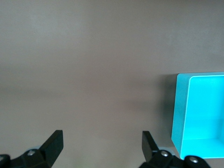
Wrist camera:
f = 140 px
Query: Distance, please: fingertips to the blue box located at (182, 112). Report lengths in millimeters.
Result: 413 mm
